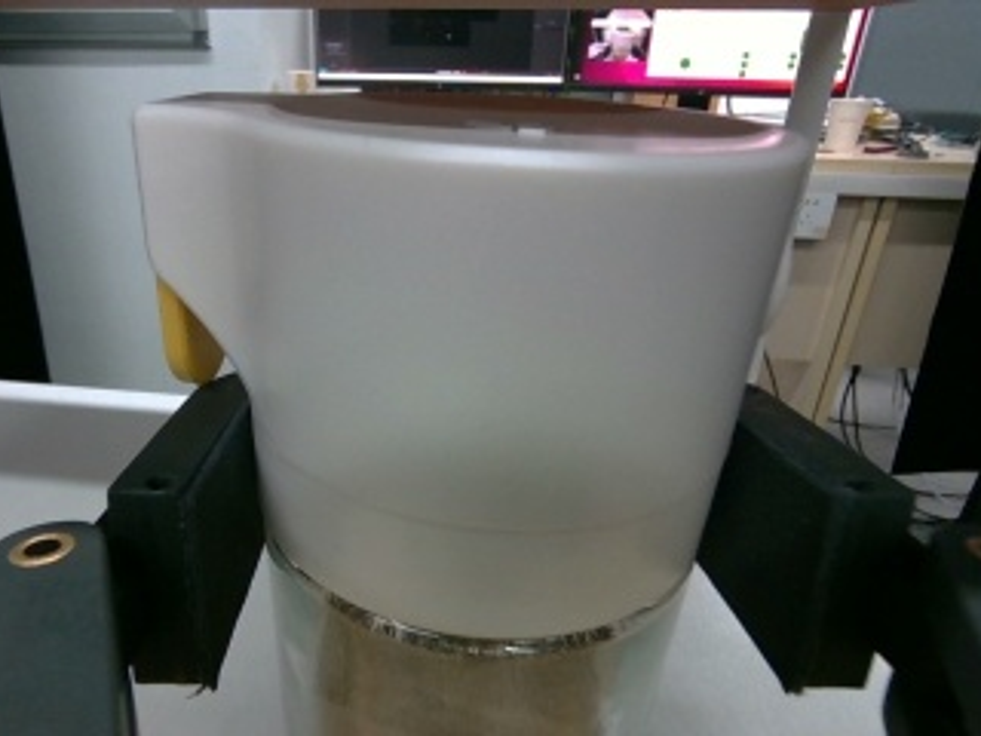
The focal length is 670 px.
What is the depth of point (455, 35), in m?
1.488
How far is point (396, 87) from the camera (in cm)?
153.8
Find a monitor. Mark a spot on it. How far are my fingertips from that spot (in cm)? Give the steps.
Where the fingertips would meet: pixel (465, 406), depth ≈ 11.2 cm
Monitor: pixel (378, 47), depth ≈ 150.7 cm
Ahead = object depth - fingertip depth = 150.7 - 11.2 = 139.5 cm
Right of the fingertips ≈ -8.6 cm
Down from the fingertips ≈ -73.2 cm
Straight-line distance = √(ahead² + right² + down²) = √(139.5² + (-8.6)² + (-73.2)²) = 157.8 cm
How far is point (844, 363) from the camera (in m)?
1.337
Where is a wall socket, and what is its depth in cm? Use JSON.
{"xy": [816, 231], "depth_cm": 121.9}
